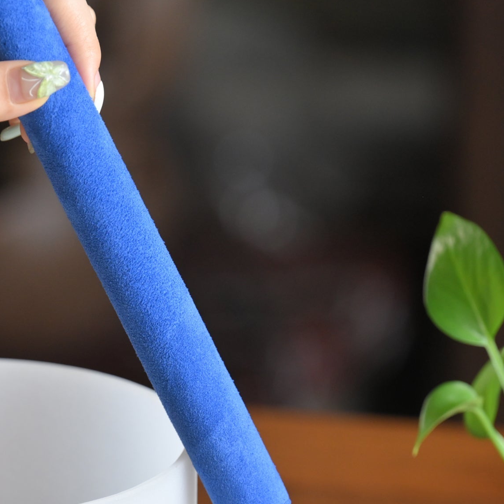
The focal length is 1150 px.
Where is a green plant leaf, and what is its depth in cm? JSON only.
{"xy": [465, 282], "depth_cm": 52.1}
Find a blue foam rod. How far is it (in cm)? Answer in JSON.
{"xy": [123, 246], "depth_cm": 37.6}
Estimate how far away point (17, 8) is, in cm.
36.5
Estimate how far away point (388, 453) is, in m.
0.659
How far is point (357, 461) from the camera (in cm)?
64.6
